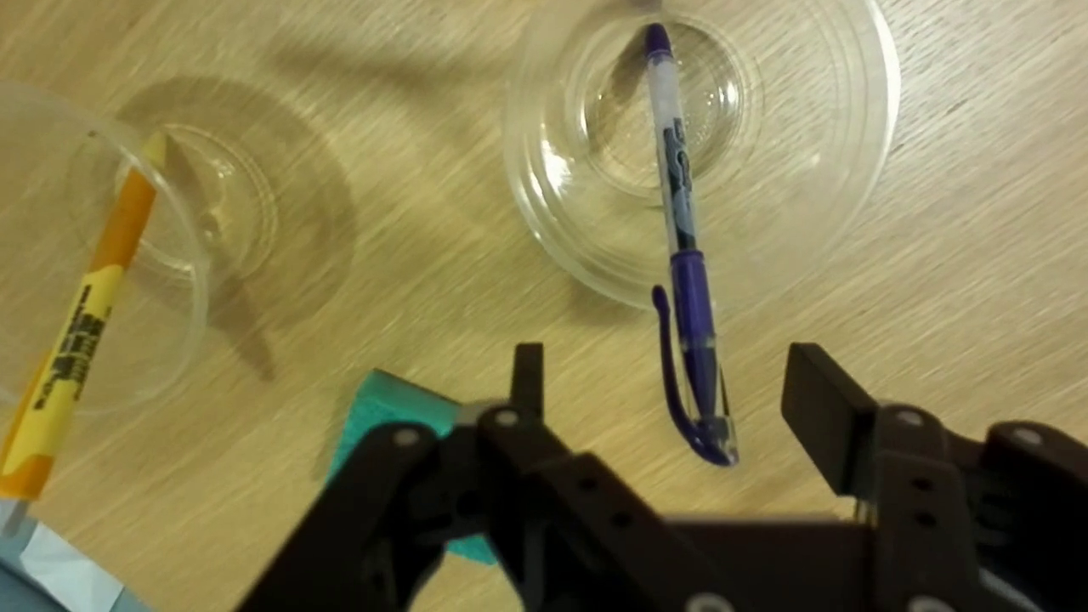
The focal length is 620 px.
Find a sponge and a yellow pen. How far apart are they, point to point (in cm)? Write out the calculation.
Sponge: pixel (391, 400), depth: about 25.3 cm
Yellow pen: pixel (43, 415), depth: about 17.6 cm
Offset across the image: about 7.9 cm
Depth offset = 25.3 - 17.6 = 7.7 cm
Straight-line distance = sqrt(offset across the image^2 + depth offset^2) = sqrt(7.9^2 + 7.7^2) = 11.0 cm
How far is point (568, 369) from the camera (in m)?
0.26
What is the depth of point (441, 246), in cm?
24.5
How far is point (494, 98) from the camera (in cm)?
22.3
